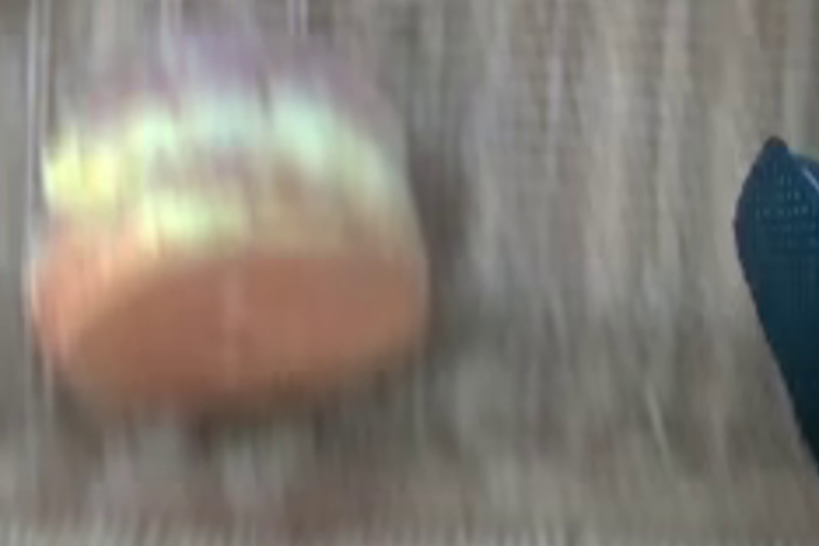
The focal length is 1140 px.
To pick up the tuber at (229, 253), how wide is it across?
Answer:
Roughly 6.8 cm.
Tell me the distance from the viewpoint to the tuber at (229, 253).
Answer:
Its depth is about 19.0 cm.
